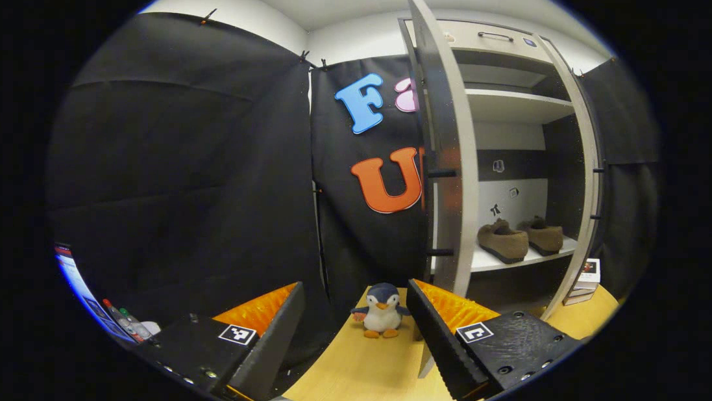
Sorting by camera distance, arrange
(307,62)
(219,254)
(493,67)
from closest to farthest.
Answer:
1. (493,67)
2. (219,254)
3. (307,62)

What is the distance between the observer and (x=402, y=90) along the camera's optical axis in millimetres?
950

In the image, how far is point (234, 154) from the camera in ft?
2.206

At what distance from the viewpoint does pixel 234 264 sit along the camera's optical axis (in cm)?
67.8

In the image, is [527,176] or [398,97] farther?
[398,97]

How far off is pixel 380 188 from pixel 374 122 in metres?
0.398

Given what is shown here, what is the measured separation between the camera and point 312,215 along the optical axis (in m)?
1.101

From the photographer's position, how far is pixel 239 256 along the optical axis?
701mm

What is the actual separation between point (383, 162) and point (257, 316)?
3.311 feet

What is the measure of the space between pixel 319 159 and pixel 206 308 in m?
0.996

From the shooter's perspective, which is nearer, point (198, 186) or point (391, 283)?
point (198, 186)

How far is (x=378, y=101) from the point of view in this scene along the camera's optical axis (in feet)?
3.267

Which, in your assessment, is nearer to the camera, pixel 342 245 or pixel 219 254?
pixel 219 254

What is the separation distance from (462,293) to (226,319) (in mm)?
221

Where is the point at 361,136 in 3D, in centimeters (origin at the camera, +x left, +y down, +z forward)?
(-3.1, -38.1, 104.9)

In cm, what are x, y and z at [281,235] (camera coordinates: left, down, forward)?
(34.3, 18.5, 90.1)

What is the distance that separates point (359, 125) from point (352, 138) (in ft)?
0.289

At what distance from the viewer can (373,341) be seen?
1.924 ft

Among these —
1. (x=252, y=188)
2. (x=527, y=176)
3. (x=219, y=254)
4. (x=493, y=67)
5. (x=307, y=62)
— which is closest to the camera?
(x=493, y=67)

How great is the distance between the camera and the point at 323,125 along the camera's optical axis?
1073 millimetres

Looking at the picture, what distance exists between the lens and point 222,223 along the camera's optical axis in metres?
0.641

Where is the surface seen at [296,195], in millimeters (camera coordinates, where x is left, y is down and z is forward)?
(291, -24, 994)

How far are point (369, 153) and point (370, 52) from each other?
2.598ft
